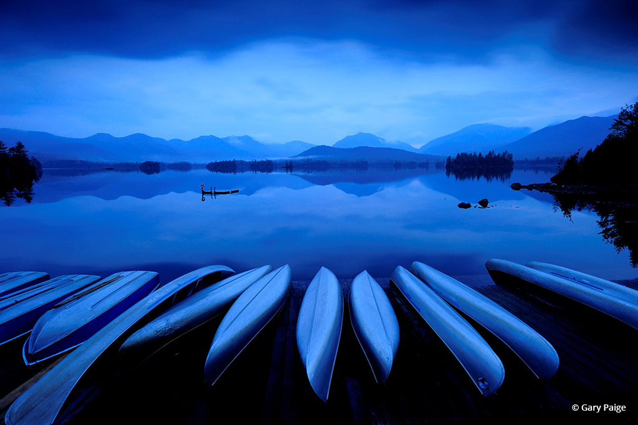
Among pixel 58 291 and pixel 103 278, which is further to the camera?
pixel 103 278

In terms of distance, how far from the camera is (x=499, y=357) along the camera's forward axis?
425 centimetres

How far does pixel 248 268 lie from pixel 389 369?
26.9ft

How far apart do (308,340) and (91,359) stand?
3104 millimetres

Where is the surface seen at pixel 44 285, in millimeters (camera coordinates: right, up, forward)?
(-6843, -1810, 6438)

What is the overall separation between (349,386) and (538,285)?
5.49 m

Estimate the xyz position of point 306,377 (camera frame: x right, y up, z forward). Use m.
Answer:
(-0.17, -2.34, 3.66)

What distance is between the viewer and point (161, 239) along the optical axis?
48.0 ft

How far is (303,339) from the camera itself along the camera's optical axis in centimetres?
400

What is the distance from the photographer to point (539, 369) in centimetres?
367

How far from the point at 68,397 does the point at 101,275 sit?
8.53m

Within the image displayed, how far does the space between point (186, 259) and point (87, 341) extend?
7855 mm

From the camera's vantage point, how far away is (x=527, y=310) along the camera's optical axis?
5.57 meters

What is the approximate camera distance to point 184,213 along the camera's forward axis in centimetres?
2272

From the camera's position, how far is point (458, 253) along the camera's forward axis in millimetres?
12141

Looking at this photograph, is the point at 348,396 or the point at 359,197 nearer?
the point at 348,396

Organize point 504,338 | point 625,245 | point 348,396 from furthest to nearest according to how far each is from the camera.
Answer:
point 625,245
point 504,338
point 348,396

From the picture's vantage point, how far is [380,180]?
197ft

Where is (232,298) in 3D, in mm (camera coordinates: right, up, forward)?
(-1855, -1842, 5551)

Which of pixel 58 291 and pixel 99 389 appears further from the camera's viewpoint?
pixel 58 291

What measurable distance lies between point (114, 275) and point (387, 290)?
7569 millimetres

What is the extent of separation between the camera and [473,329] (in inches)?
165

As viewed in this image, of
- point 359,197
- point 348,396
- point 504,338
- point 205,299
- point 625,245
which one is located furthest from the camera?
point 359,197
